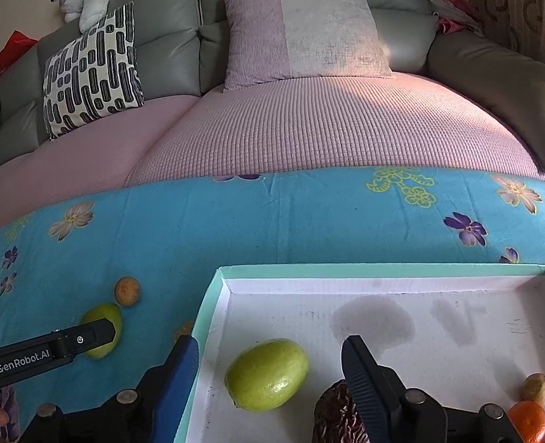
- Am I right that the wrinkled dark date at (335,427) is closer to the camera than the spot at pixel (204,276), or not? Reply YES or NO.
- YES
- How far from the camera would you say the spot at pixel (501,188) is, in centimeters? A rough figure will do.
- Close to 28 cm.
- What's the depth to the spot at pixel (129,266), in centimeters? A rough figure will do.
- 26 cm.
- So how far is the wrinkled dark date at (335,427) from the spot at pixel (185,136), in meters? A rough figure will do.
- Close to 0.49 m.
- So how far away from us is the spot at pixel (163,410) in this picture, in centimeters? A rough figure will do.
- 6 cm or so.
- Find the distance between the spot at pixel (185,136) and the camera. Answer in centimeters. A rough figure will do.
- It's roughly 48 cm from the lens.
